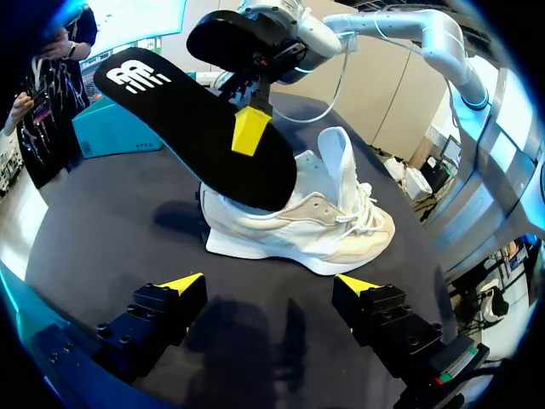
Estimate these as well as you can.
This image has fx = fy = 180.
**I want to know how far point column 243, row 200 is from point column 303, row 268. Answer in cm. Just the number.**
13.9

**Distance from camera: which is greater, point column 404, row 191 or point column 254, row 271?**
point column 404, row 191

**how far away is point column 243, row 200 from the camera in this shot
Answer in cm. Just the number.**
15.0

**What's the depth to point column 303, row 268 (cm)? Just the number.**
23.3

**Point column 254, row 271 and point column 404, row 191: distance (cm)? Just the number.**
243.8

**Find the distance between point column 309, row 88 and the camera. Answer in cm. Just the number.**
172.2

